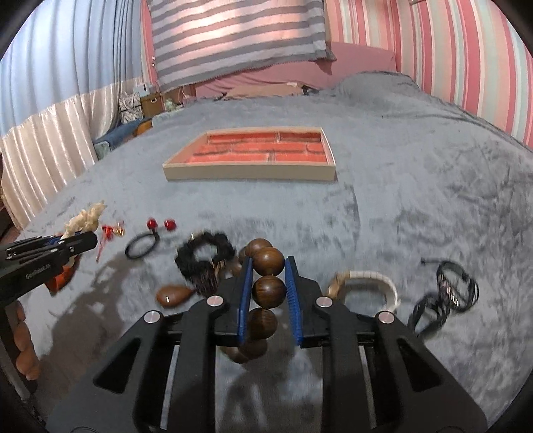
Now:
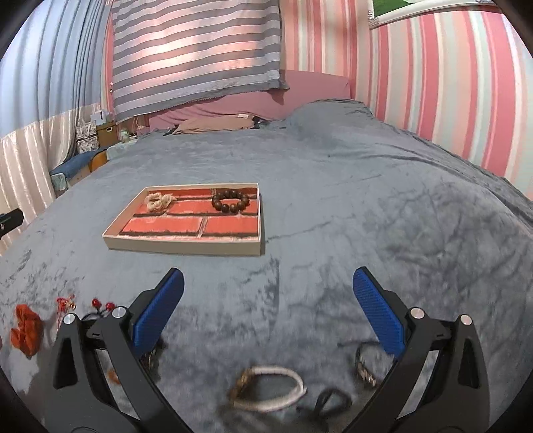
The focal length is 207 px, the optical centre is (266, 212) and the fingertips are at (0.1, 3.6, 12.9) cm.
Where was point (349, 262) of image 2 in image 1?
[418, 194]
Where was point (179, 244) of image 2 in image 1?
[251, 167]
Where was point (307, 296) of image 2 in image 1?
[386, 214]
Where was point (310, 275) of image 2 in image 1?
[385, 199]
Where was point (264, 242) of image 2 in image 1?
[336, 172]
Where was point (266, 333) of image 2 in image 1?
[350, 244]
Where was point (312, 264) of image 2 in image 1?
[385, 191]
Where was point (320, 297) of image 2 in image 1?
[398, 216]
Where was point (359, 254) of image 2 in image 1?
[425, 188]
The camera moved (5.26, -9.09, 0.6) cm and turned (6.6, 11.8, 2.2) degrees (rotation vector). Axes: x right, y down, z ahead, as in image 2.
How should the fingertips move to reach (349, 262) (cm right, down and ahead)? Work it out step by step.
Same point in image 1: (418, 194)
Lens distortion: too large to triangulate
Depth ≈ 32.3 cm
Right of the camera ≈ 14.2 cm
Down from the camera ≈ 8.6 cm
From the fingertips = (right, down, depth) - fingertips = (14.2, 8.6, 32.3) - (0.1, 3.6, 12.9) = (14.1, 5.0, 19.4) cm
Between the fingers? no
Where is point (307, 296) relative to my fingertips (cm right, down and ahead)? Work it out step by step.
Same point in image 1: (386, 214)
Lens distortion: too large to triangulate
Depth ≈ 27.2 cm
Right of the camera ≈ 5.8 cm
Down from the camera ≈ 12.0 cm
From the fingertips = (right, down, depth) - fingertips = (5.8, 12.0, 27.2) - (0.1, 3.6, 12.9) = (5.7, 8.4, 14.3) cm
Between the fingers? no
